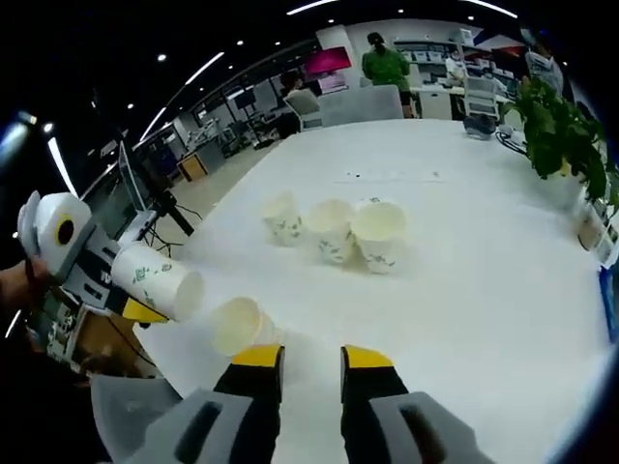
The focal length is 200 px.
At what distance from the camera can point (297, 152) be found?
2.603 ft

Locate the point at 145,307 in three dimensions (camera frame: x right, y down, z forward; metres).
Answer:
(-0.167, 0.061, 0.148)

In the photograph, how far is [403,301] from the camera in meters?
0.24

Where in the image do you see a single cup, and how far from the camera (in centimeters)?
(242, 324), 21.4 centimeters

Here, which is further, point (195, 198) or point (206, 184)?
point (206, 184)

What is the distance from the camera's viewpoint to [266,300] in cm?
32.0

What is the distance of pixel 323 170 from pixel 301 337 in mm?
487

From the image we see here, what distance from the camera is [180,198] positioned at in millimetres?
3690

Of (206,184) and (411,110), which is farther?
(206,184)

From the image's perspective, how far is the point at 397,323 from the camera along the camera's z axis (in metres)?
0.23

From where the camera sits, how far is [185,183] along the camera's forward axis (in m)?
4.61

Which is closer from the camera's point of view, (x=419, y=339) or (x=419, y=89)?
(x=419, y=339)

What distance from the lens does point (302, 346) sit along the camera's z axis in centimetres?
24.7

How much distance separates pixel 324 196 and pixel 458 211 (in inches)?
12.04

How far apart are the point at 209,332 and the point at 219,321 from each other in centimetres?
13.7

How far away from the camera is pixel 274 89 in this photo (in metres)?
3.55

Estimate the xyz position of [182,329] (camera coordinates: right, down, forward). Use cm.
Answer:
(-26.2, 16.7, 33.1)

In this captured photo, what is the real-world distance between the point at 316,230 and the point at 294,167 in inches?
19.11
